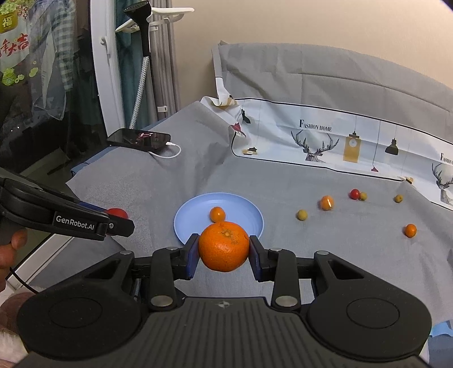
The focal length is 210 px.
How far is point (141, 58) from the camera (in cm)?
80.0
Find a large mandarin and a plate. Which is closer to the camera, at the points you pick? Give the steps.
Large mandarin: pixel (223, 246), depth ≈ 12.1 cm
Plate: pixel (192, 212), depth ≈ 51.6 cm
Compare the depths: 12.1 < 51.6
Answer: large mandarin
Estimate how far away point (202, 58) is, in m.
0.994
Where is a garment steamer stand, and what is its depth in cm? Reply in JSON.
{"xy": [145, 40], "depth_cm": 69.9}
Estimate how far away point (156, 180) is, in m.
0.468
